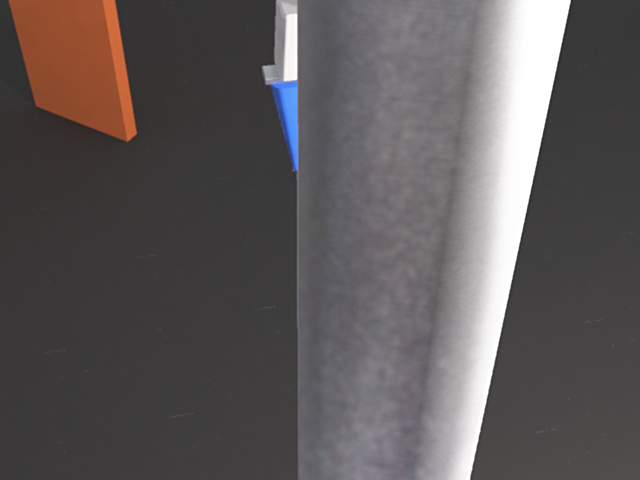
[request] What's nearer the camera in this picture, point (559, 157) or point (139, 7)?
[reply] Point (559, 157).
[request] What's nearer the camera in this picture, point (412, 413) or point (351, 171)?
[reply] Point (351, 171).
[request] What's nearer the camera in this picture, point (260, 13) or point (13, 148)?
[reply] Point (13, 148).
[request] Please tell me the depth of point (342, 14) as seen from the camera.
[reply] 0.21 meters.
